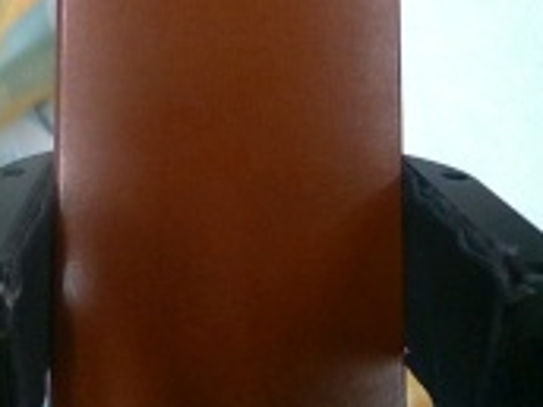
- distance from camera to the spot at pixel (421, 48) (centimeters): 35
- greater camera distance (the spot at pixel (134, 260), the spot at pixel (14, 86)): spot at pixel (14, 86)
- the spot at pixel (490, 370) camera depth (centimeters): 7
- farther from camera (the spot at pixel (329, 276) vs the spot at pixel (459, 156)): spot at pixel (459, 156)
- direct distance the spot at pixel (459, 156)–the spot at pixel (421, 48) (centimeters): 6
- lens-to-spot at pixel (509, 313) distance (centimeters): 7
